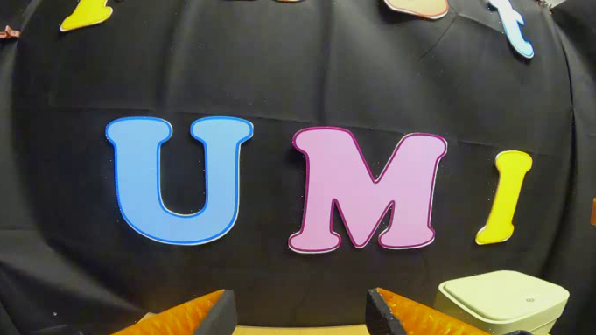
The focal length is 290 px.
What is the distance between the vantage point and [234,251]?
0.58 metres

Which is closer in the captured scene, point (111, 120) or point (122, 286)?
point (111, 120)

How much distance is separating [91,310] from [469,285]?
955 millimetres

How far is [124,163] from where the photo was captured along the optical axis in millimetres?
513

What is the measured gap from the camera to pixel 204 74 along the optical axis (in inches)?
21.00

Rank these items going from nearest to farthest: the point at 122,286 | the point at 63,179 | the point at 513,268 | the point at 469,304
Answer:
the point at 469,304 < the point at 63,179 < the point at 122,286 < the point at 513,268

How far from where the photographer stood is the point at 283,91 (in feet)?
1.82

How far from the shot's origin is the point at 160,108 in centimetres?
52.4

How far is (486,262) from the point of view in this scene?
64.7 centimetres

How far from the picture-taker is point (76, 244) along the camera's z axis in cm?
51.1

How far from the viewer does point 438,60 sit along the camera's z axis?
1.945ft

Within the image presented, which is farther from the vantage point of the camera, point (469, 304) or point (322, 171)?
point (322, 171)

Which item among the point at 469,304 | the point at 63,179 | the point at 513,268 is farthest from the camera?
the point at 513,268

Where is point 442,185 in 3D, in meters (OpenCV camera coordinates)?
(0.346, 0.049, 0.607)

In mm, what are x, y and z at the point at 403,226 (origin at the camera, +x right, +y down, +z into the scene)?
(244, 156, 604)

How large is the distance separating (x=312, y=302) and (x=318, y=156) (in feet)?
1.37

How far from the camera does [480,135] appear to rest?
0.61 m

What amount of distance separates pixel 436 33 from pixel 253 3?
468 mm

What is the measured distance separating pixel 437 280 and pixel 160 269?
70.9 cm

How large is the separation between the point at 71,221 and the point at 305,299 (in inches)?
24.55

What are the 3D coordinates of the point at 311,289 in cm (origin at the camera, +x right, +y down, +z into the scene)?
(3.2, 33.8, 62.1)

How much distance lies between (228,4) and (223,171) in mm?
439

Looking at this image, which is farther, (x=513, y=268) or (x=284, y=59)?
(x=513, y=268)
